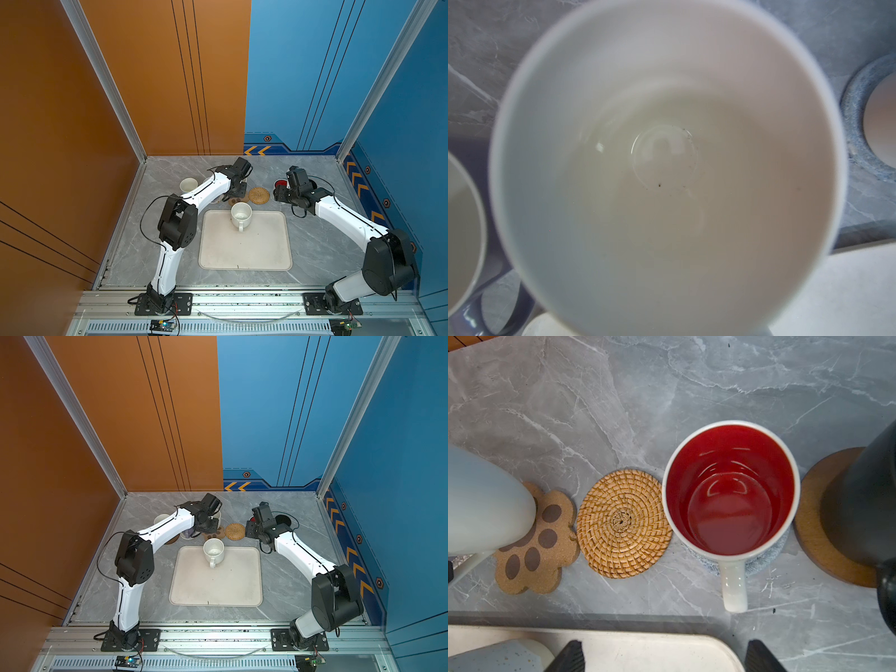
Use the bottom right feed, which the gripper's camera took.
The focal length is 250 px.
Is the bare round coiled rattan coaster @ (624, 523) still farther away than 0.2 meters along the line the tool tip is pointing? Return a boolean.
false
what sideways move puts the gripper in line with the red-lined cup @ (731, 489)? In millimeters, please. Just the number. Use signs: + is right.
60
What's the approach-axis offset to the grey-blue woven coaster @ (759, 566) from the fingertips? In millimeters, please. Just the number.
111
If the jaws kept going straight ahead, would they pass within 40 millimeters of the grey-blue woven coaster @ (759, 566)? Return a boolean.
false
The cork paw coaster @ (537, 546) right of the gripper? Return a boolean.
false
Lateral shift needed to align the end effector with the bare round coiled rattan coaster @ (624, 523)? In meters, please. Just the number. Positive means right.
-0.043
